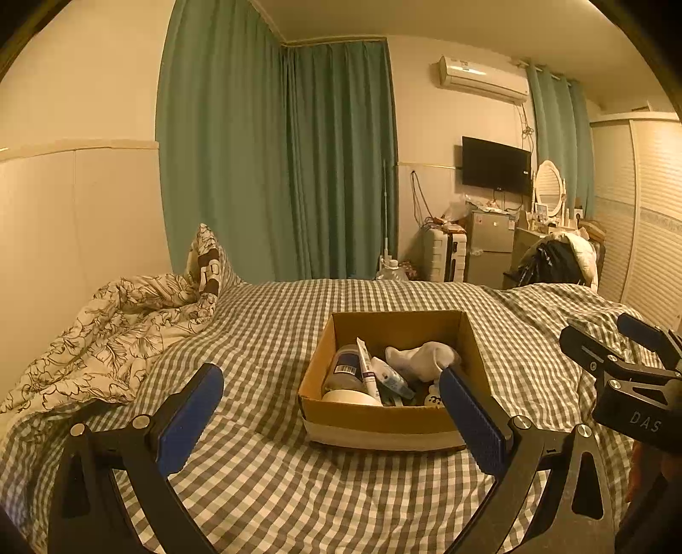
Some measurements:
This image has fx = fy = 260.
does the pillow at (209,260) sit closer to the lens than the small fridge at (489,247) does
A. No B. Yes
B
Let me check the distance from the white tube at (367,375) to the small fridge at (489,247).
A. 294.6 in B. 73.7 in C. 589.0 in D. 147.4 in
B
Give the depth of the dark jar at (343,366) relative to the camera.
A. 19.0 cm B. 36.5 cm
B
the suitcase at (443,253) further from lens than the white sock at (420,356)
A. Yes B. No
A
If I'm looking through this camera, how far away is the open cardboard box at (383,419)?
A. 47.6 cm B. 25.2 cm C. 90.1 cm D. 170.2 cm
B
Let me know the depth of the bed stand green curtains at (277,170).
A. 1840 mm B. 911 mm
A
